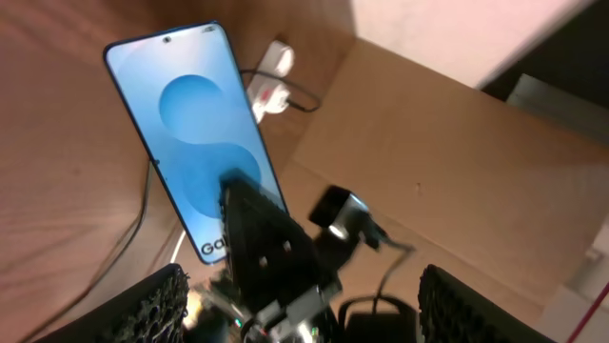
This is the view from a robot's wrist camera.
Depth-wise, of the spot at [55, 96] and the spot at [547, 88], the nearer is the spot at [55, 96].
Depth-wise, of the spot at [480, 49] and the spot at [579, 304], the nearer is the spot at [480, 49].
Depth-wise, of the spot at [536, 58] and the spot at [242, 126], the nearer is the spot at [242, 126].
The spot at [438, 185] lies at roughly 82.3 cm from the camera.
